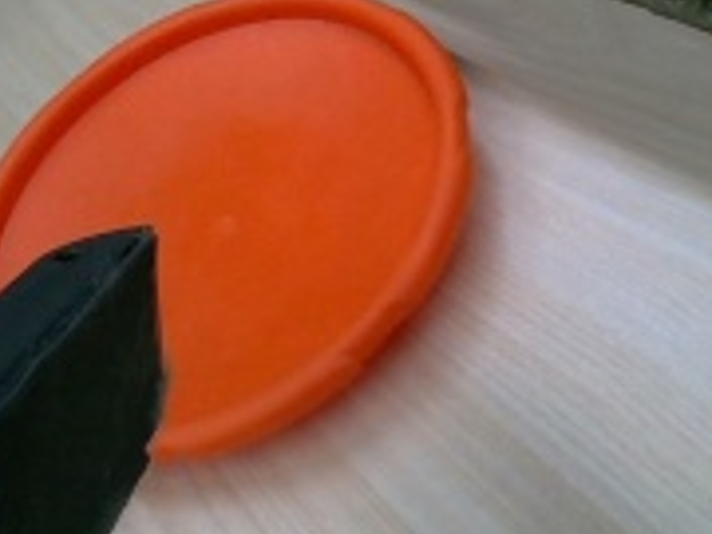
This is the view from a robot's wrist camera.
Q: Is the distance from the camera to the spot at pixel column 484, row 500 greater than the distance to the spot at pixel column 183, row 346? Reply YES or NO.
A: NO.
Q: Is the distance from the camera to the spot at pixel column 1, row 350 greater than the distance to the spot at pixel column 595, row 255? Reply YES or NO.
A: NO.
Q: Is the distance from the camera to the spot at pixel column 547, row 524 greater than the distance to the spot at pixel column 203, row 516? Reply YES or NO.
A: NO.
